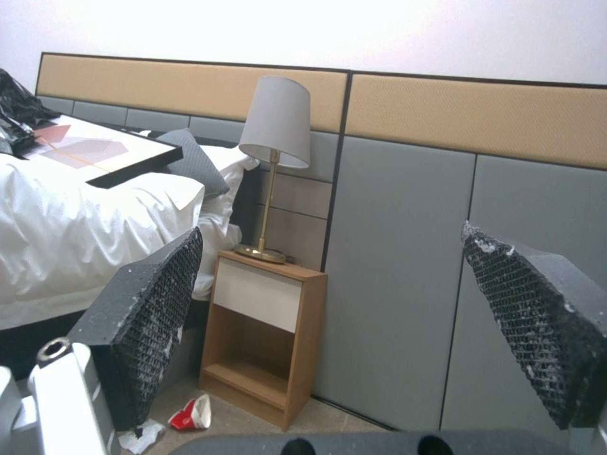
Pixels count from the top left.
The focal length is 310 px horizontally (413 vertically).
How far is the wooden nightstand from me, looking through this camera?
Around 4.8ft.

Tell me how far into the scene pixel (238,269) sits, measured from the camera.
Depth: 3.9ft.

